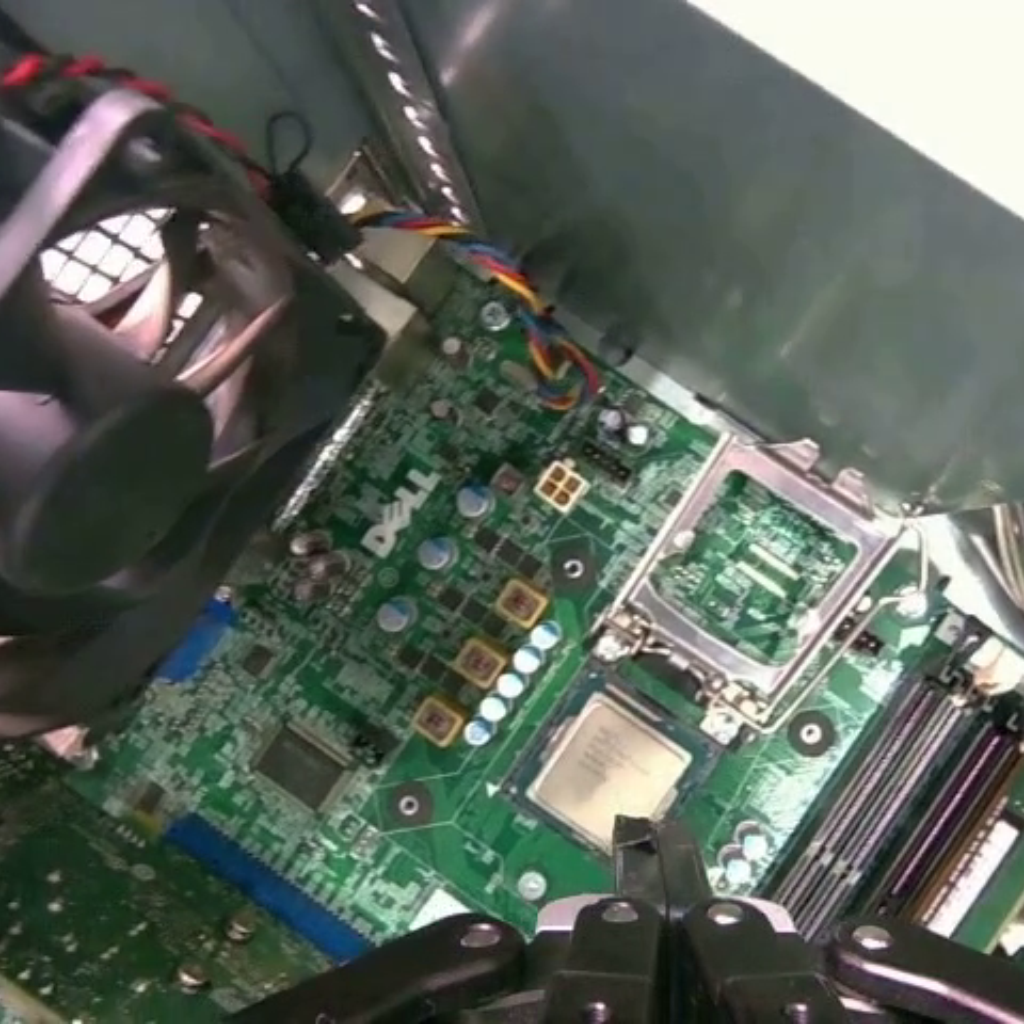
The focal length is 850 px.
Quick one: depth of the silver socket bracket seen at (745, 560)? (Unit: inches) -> roughly 8.7 inches
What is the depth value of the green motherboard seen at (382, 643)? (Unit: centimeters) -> roughly 22.2 centimeters
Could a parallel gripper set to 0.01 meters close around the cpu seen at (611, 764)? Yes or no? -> no
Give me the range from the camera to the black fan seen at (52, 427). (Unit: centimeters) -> roughly 11.0 centimeters
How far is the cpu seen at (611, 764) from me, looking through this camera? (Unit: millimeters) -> roughly 215 millimeters
